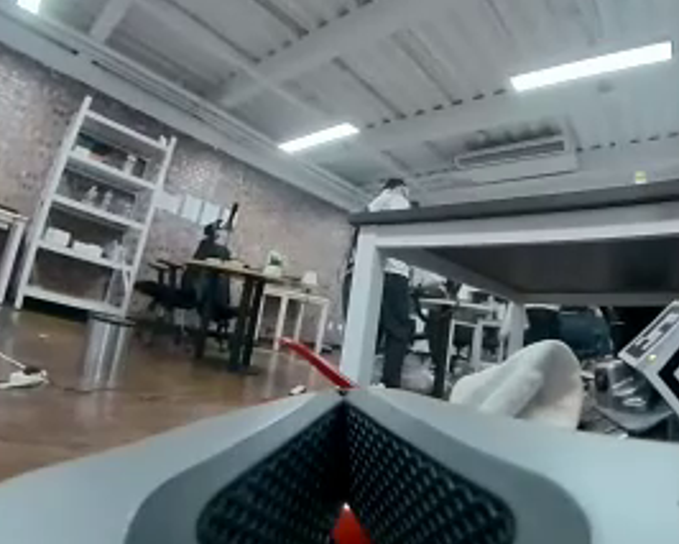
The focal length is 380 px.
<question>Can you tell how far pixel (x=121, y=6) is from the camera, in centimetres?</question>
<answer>258.3 cm.</answer>
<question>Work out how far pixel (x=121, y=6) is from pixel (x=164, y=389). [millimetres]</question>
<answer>3116 mm.</answer>
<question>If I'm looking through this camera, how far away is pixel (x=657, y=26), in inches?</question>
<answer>87.9 in.</answer>
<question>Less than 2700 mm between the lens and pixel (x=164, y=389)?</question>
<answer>Yes.</answer>
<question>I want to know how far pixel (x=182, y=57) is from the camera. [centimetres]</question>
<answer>383.2 cm.</answer>
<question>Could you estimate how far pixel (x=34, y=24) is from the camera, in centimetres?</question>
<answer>281.0 cm.</answer>
